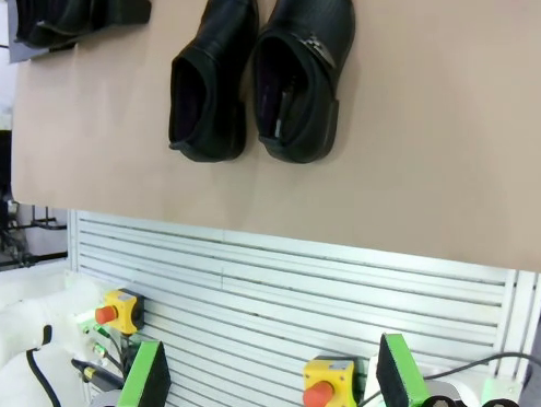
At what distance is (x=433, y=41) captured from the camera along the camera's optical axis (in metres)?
0.39

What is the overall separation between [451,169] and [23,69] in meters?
0.97

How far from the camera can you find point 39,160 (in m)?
0.79

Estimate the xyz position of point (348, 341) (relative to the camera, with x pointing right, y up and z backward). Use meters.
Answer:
(0.124, -0.217, -0.597)

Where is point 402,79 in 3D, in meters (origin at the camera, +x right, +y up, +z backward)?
(0.144, 0.138, -0.409)

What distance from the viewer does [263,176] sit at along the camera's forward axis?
1.653 feet

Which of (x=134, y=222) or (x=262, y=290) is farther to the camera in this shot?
(x=134, y=222)

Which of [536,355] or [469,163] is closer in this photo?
[469,163]

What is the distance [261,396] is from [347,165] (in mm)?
483

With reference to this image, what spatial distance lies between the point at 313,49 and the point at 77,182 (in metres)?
0.55

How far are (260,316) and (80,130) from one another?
1.598 feet

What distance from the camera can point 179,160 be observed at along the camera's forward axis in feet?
1.88

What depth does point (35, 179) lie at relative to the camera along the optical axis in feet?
2.64

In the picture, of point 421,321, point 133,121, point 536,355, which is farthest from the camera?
point 536,355

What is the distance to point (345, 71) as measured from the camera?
44.1 centimetres

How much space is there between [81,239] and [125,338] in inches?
11.20

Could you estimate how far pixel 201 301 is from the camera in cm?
74.7

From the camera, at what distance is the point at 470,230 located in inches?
15.02

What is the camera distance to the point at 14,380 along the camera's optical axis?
3.113ft

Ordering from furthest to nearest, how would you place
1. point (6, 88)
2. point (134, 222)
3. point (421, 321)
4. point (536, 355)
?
1. point (6, 88)
2. point (536, 355)
3. point (134, 222)
4. point (421, 321)

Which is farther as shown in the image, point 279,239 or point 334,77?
point 279,239

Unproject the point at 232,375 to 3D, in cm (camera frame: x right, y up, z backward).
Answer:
(-7.4, -33.3, -72.2)

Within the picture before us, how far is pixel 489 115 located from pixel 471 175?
0.07 meters
